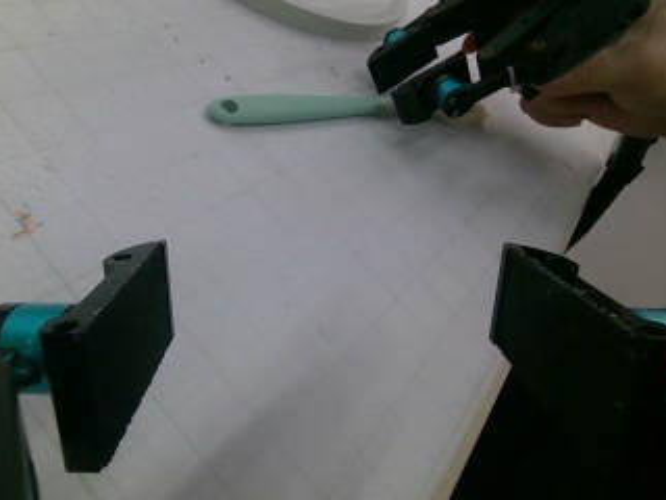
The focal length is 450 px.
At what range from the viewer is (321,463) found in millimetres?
136

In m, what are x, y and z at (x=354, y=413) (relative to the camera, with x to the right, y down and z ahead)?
(0.007, 0.054, 0.151)

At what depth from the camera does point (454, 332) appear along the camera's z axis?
7.68 inches

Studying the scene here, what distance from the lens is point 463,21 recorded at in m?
0.266

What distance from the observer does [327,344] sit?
16.0 centimetres

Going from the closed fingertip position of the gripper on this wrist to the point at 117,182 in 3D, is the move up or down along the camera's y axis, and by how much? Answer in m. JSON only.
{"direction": "up", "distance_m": 0.031}

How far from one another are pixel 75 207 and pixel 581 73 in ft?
0.848

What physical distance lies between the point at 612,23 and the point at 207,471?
253 mm

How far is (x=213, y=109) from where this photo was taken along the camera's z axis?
0.621 ft

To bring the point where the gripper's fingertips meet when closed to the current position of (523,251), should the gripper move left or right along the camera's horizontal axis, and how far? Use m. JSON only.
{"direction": "right", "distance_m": 0.041}

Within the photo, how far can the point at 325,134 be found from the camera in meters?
0.224

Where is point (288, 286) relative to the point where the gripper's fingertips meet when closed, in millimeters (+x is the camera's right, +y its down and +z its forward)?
(-15, 6, 51)

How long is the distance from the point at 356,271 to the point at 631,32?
0.648 ft

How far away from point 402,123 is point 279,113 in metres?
0.074

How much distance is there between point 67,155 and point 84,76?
0.042 metres

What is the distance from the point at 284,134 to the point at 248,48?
6.0 cm

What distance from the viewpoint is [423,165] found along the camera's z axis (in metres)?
0.253

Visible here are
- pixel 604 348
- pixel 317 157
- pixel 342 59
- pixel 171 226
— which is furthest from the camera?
pixel 342 59

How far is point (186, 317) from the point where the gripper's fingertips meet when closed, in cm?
5.3

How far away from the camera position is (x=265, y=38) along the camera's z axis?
0.802ft

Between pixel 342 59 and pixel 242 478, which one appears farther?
pixel 342 59

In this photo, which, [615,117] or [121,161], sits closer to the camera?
[121,161]

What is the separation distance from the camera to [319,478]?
0.133 m

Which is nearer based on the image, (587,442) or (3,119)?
(587,442)

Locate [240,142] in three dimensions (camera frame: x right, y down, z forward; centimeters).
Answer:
(-4.0, -4.6, 19.2)

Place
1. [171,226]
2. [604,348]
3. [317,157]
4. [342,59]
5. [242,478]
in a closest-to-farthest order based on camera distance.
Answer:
1. [604,348]
2. [242,478]
3. [171,226]
4. [317,157]
5. [342,59]

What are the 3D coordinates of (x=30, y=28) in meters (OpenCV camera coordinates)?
(-0.120, -0.088, 0.167)
